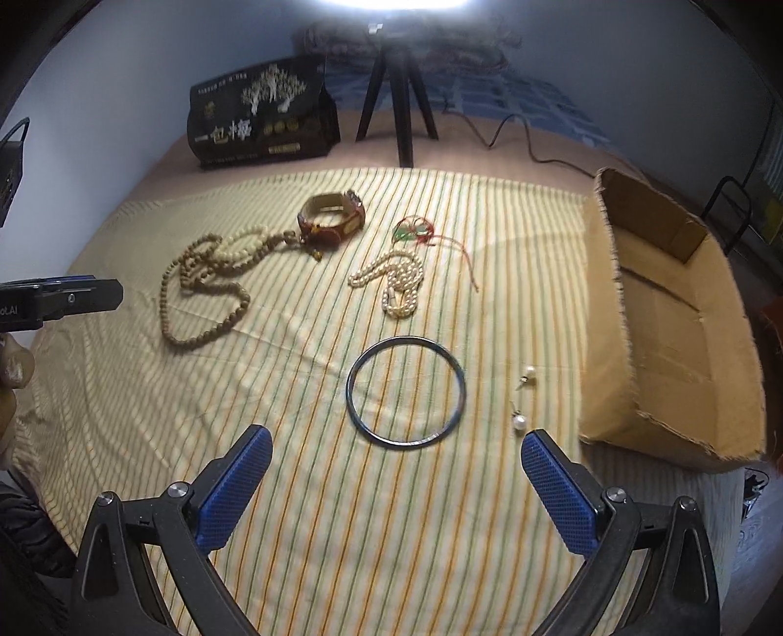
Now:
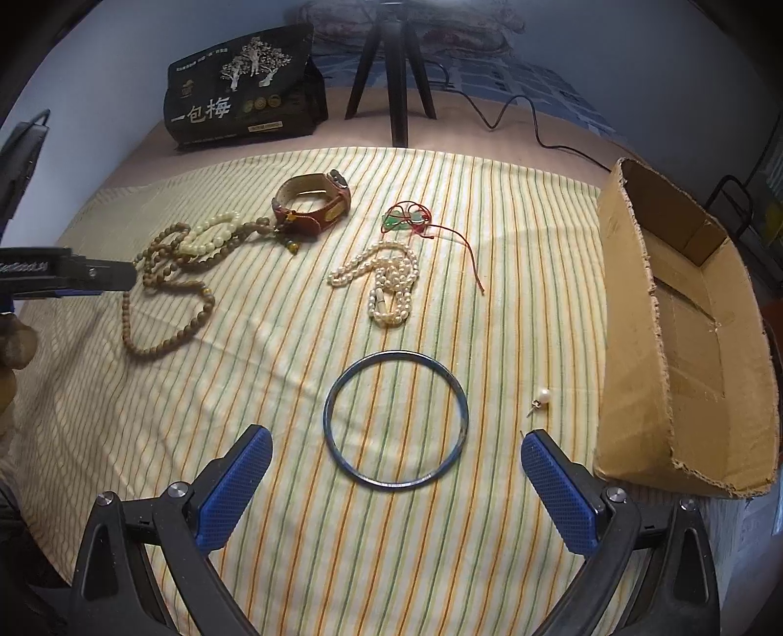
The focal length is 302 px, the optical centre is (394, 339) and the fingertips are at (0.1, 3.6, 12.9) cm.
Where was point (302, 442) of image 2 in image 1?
[327, 411]
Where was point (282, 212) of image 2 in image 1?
[307, 226]
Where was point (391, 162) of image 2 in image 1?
[398, 181]
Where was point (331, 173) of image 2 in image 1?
[347, 193]
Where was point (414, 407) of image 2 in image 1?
[420, 381]
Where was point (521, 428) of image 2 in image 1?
[511, 399]
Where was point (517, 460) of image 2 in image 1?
[508, 425]
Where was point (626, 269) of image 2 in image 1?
[600, 265]
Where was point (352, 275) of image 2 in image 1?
[368, 277]
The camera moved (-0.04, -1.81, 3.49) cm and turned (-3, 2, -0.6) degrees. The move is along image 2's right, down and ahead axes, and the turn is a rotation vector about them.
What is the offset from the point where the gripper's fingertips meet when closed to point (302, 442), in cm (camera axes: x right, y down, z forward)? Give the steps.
Same point in image 1: (327, 411)
Lens distortion: too large to triangulate
Estimated depth ≈ 13.8 cm
Right of the camera ≈ -4.5 cm
Down from the camera ≈ 5.1 cm
Offset = (right, down, depth) - fingertips = (-4.5, 5.1, 13.8) - (0.1, 3.6, 12.9) = (-4.6, 1.5, 0.9) cm
Between the fingers? maybe
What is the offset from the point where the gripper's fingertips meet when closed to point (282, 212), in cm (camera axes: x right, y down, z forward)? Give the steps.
Same point in image 1: (307, 226)
Lens distortion: too large to triangulate
Estimated depth ≈ 18.9 cm
Right of the camera ≈ -7.9 cm
Down from the camera ≈ -9.0 cm
Offset = (right, down, depth) - fingertips = (-7.9, -9.0, 18.9) - (0.1, 3.6, 12.9) = (-8.0, -12.6, 6.0) cm
Between the fingers? no
